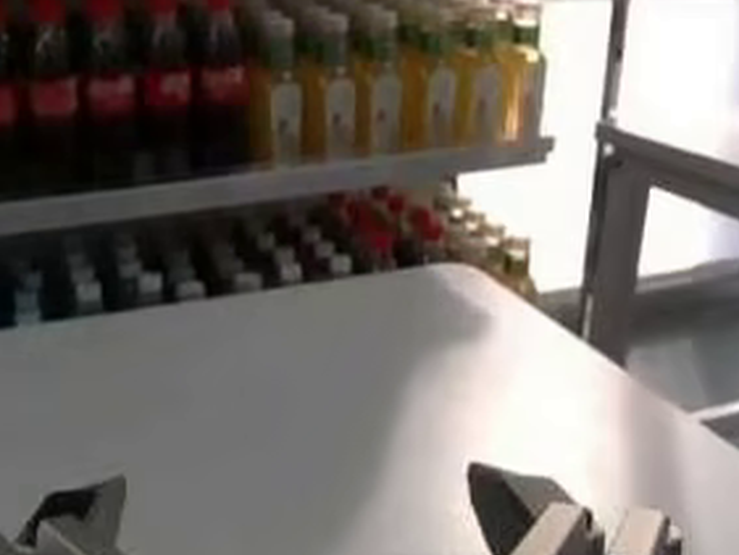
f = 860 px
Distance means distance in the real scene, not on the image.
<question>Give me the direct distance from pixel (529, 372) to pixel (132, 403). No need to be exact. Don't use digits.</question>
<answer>nine inches</answer>
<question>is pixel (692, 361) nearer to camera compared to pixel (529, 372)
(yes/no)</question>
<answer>no</answer>
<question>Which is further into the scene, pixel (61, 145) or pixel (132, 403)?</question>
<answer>pixel (61, 145)</answer>
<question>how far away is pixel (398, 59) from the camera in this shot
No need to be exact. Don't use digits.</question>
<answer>forty-seven inches</answer>
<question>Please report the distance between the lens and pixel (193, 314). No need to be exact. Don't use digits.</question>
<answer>twenty-three inches</answer>
